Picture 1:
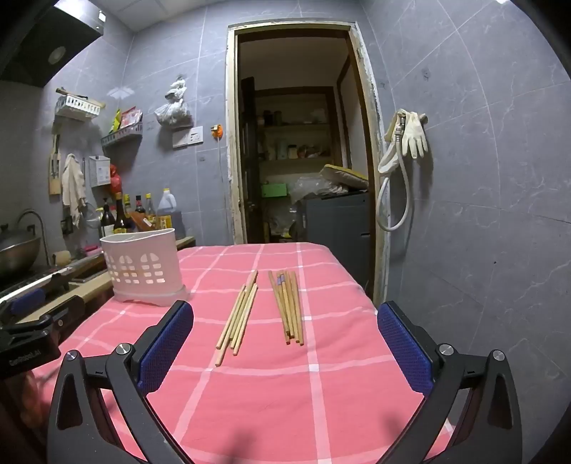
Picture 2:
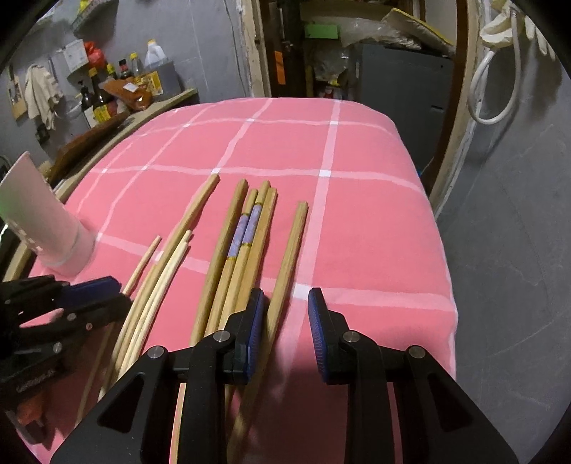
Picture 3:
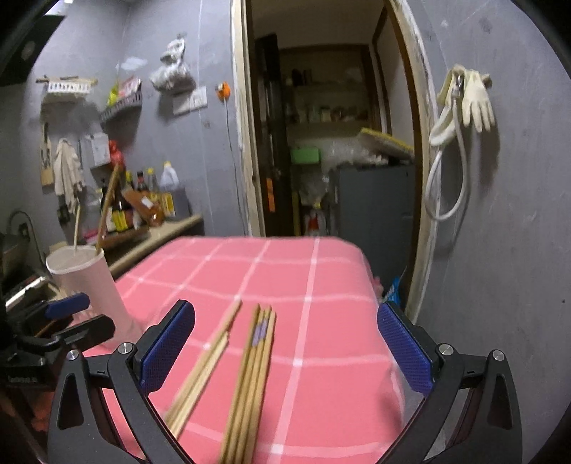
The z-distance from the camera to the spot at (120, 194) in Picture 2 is 0.20 metres.
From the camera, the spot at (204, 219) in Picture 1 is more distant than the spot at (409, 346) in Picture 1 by 0.96 metres.
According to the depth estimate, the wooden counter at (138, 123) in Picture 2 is 0.44 metres from the camera.
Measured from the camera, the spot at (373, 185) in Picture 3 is 1.08 metres away.
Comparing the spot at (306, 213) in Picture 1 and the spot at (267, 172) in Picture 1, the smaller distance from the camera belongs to the spot at (306, 213) in Picture 1.
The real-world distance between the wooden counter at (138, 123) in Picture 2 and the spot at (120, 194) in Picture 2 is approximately 0.40 metres.
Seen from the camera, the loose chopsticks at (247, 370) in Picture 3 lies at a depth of 0.19 metres.
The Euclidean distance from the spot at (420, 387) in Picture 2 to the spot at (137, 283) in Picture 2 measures 0.18 metres.
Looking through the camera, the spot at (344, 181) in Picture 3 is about 1.09 metres away.
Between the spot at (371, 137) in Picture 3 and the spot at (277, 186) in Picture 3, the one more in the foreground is the spot at (371, 137) in Picture 3.
